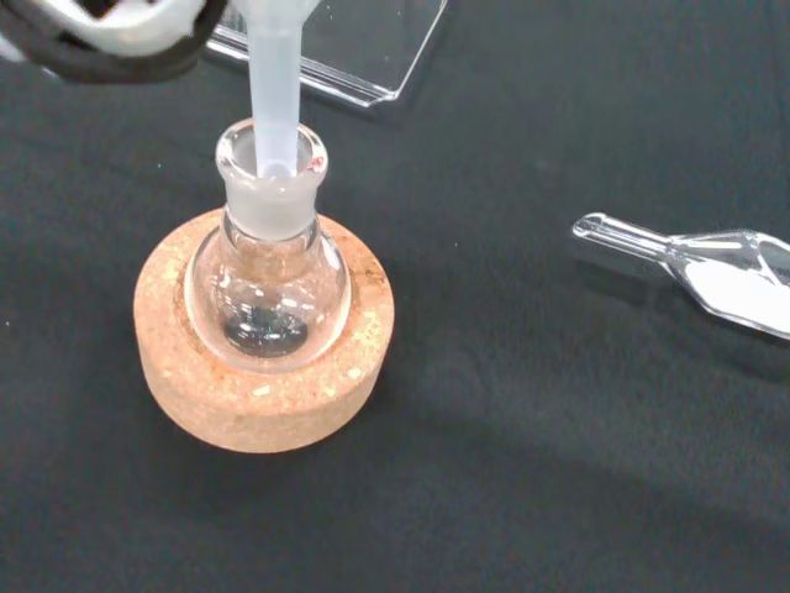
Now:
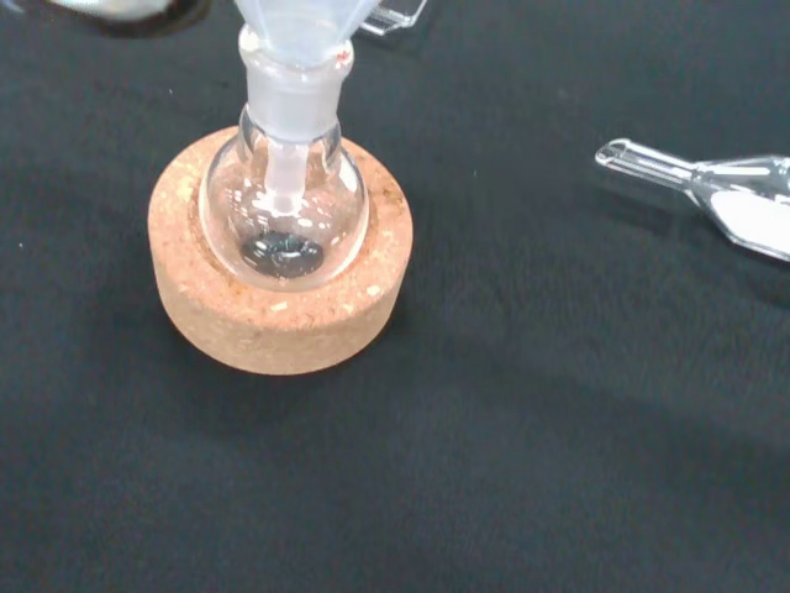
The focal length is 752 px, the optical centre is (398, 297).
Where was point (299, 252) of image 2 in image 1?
[282, 334]
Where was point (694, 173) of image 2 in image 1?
[668, 246]
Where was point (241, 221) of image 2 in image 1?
[225, 308]
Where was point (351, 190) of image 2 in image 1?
[334, 268]
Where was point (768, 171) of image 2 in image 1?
[740, 245]
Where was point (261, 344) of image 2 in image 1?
[243, 426]
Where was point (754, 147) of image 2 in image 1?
[729, 218]
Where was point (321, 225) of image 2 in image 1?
[305, 306]
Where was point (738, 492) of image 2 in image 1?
[714, 567]
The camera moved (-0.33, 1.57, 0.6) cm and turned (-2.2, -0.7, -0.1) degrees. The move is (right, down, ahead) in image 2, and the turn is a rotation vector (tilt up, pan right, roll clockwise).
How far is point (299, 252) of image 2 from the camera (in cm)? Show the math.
Match in image 1: (282, 334)
Lens distortion: small
Without the rotation = (282, 334) rotated by (2.2, 0.7, 0.1) degrees = (291, 305)
Shift in y = 305 - 252 = 53 px
Pixels from centre = 305 - 297 = 8 px
Depth = (focal length · move down - pixels from centre · move ahead) / shift = (752 · 1.57 - 8 · 0.6) / 53 = (1180.64 - 4.8) / 53 = 1175.84 / 53 = 22.2 cm
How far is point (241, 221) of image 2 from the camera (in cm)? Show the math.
Match in image 1: (225, 308)
Lens distortion: small
Without the rotation = (225, 308) rotated by (2.2, 0.7, 0.1) degrees = (235, 279)
Shift in y = 279 - 221 = 58 px
Pixels from centre = 279 - 297 = -18 px
Depth = (focal length · move down - pixels from centre · move ahead) / shift = (752 · 1.57 - (-18) · 0.6) / 58 = (1180.64 - (-10.8)) / 58 = 1191.44 / 58 = 20.5 cm
